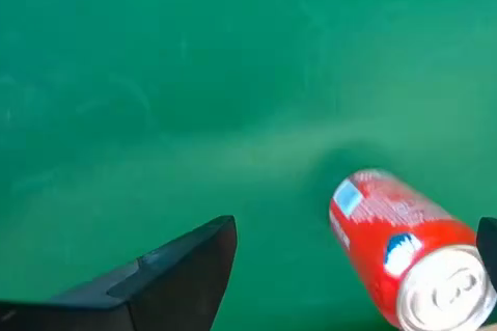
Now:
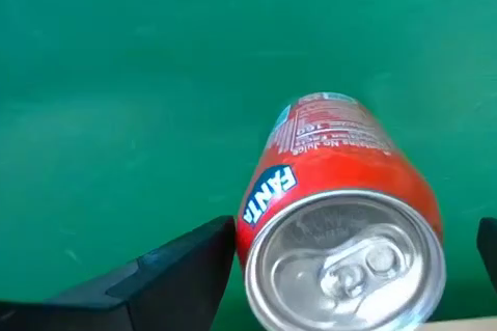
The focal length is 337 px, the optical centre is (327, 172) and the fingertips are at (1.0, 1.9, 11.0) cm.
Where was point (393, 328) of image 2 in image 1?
[471, 323]
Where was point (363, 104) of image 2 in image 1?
[398, 180]
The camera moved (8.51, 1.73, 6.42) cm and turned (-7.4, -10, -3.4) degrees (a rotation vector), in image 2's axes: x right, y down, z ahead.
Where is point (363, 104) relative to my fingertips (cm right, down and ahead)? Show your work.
Match in image 1: (398, 180)
Lens distortion: small
Without the rotation = (398, 180) rotated by (7.4, 10, 3.4) degrees = (464, 142)
Disparity in x = 464 − 363 = 101 px
Pixels from centre = 464 − 327 = 137 px
Depth = (focal length × move right − pixels from centre × move ahead) ÷ disparity = (337 × 8.51 − 137 × 6.42) ÷ 101 = (2867.87 − 879.54) ÷ 101 = 1988.33 ÷ 101 = 19.7 cm
Right of the camera = (x − centre x) × depth ÷ focal length = (363 − 327) × 19.7 ÷ 337 = 2.1 cm
Down from the camera = (y − centre y) × depth ÷ focal length = (104 − 172) × 19.7 ÷ 337 = -4.0 cm
From the fingertips = (right, down, depth) − fingertips = (2.1, -4.0, 19.7) − (1.0, 1.9, 11.0) = (1.1, -5.9, 8.7) cm
Is that point where the fingertips would close? no
